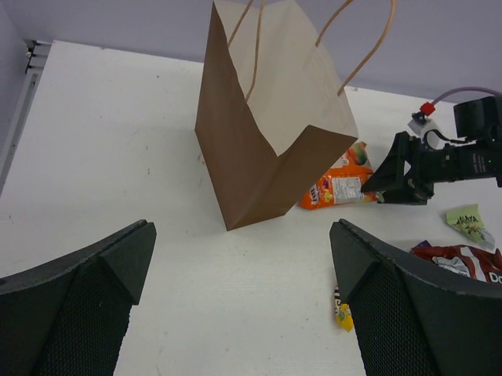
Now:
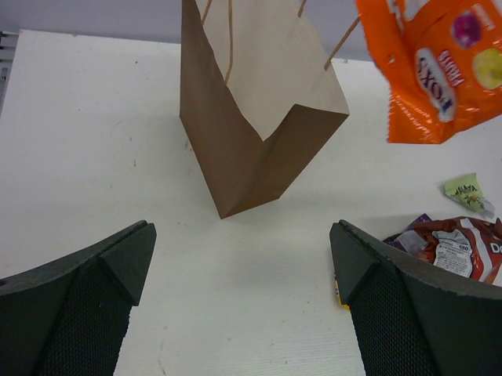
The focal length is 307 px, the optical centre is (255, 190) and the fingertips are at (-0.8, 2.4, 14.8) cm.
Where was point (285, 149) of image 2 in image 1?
[295, 166]
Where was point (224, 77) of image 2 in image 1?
[245, 96]
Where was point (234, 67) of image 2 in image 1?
[255, 88]
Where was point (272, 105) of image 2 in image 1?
[287, 124]
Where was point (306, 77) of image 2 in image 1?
[320, 101]
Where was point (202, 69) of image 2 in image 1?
[223, 87]
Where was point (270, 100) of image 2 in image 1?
[285, 120]
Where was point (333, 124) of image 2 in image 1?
[343, 147]
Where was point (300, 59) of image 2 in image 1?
[315, 85]
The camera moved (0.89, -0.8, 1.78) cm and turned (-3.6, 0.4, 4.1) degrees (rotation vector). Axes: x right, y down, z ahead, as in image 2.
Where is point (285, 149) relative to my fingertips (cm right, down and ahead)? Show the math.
Same point in image 1: (295, 166)
Lens distortion: small
Corrected for the turn = (295, 166) rotated by (3.6, -0.4, -4.1) degrees = (291, 144)
Parallax in x = 291 - 285 = 6 px, too small to triangulate
Depth ≈ 33.3 cm
Right of the camera = (x - centre x) · depth / focal length = (285 - 255) · 33.3 / 307 = 3.3 cm
Down from the camera = (y - centre y) · depth / focal length = (149 - 190) · 33.3 / 307 = -4.4 cm
Offset = (right, down, depth) - fingertips = (3.3, -4.4, 33.3) - (-0.8, 2.4, 14.8) = (4.1, -6.8, 18.5) cm
Between the fingers? no
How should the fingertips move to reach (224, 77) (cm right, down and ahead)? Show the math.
Same point in image 1: (245, 96)
Lens distortion: small
Corrected for the turn = (245, 96) rotated by (3.6, -0.4, -4.1) degrees = (235, 76)
Parallax in x = 235 - 224 = 11 px
Pixels from centre = 235 - 255 = -20 px
Depth = (focal length · move right - pixels from centre · move ahead) / parallax = (307 · 0.89 - (-20) · 1.78) / 11 = (273.23 - (-35.6)) / 11 = 308.83 / 11 = 28.1 cm
Right of the camera = (x - centre x) · depth / focal length = (224 - 255) · 28.1 / 307 = -2.8 cm
Down from the camera = (y - centre y) · depth / focal length = (77 - 190) · 28.1 / 307 = -10.3 cm
Offset = (right, down, depth) - fingertips = (-2.8, -10.3, 28.1) - (-0.8, 2.4, 14.8) = (-2.0, -12.7, 13.3) cm
Between the fingers? no
